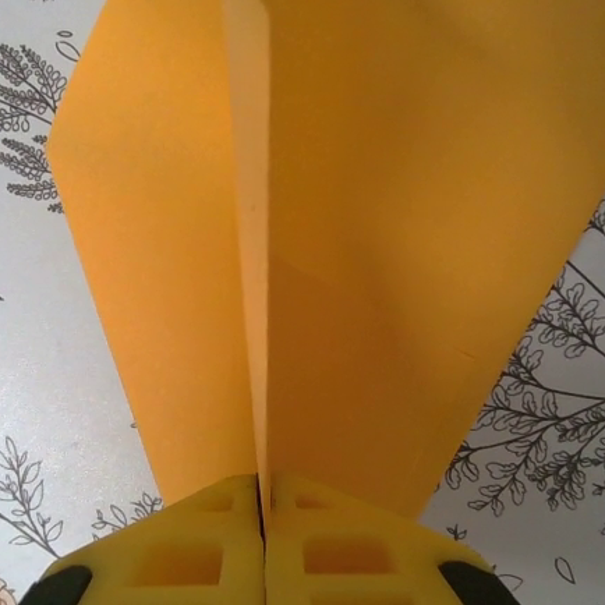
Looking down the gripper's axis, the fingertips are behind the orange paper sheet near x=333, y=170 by 0.030 meters.
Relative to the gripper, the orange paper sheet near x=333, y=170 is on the right.
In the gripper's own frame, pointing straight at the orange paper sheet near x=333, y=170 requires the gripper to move up.
